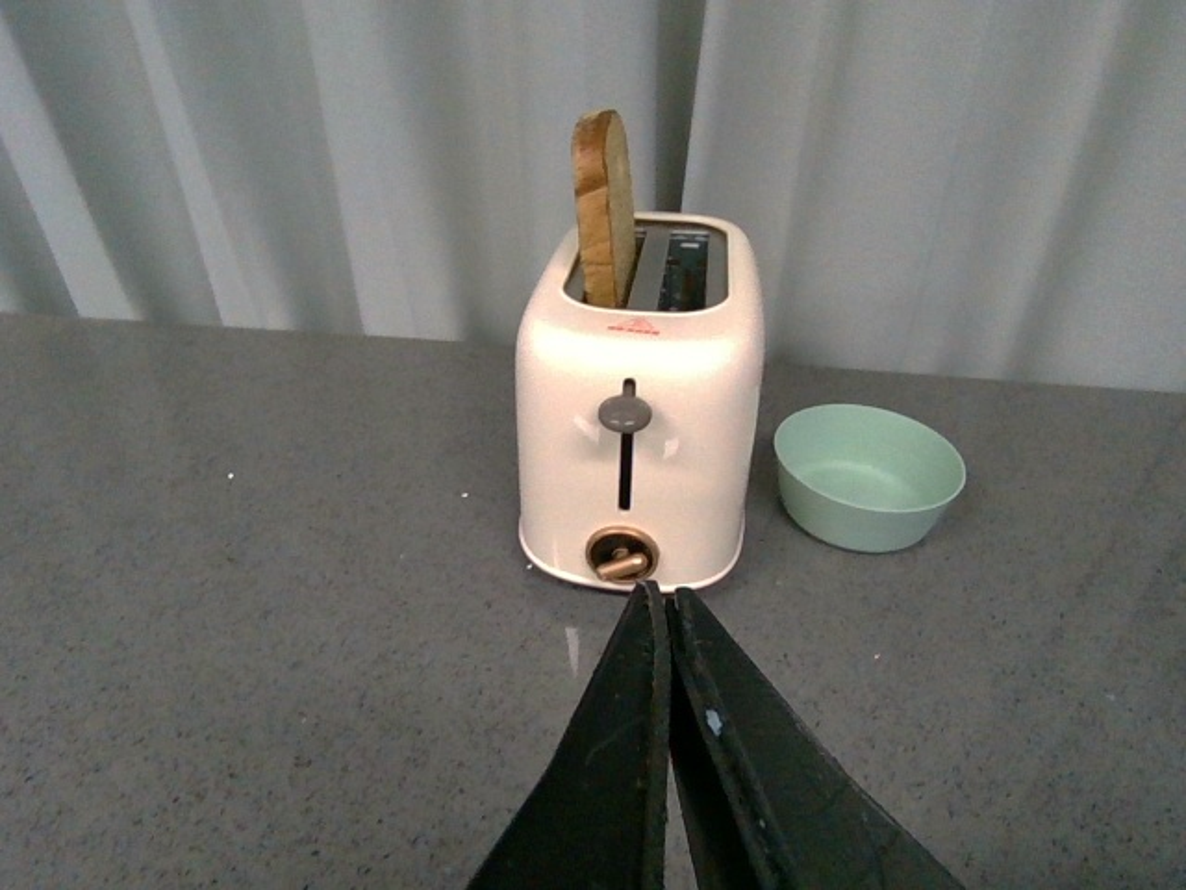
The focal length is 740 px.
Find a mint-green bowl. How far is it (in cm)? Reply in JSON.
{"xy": [870, 479], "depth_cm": 52.9}
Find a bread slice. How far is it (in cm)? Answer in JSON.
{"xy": [603, 206], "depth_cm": 38.4}
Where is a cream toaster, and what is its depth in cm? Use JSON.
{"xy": [640, 447], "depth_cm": 35.8}
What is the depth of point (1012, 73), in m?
0.534
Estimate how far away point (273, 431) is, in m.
0.586
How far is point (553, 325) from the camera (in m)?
0.358
